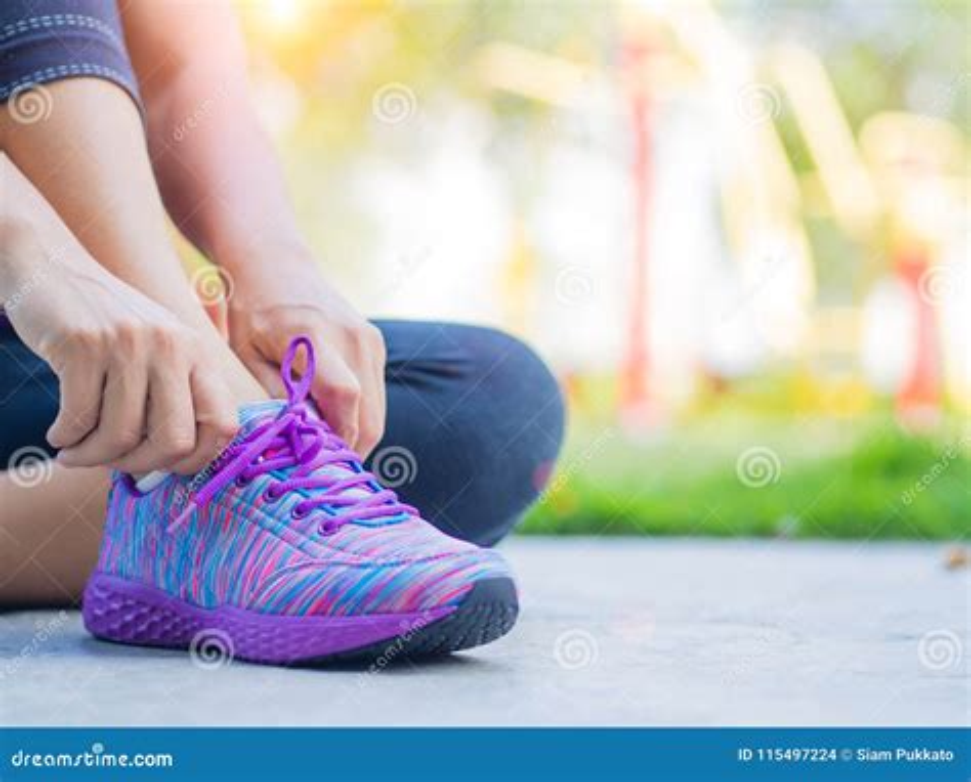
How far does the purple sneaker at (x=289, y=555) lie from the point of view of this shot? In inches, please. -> 53.5 in.
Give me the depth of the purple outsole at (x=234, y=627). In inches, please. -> 54.1 in.
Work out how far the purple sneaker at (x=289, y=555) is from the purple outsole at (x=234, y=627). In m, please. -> 0.058 m.
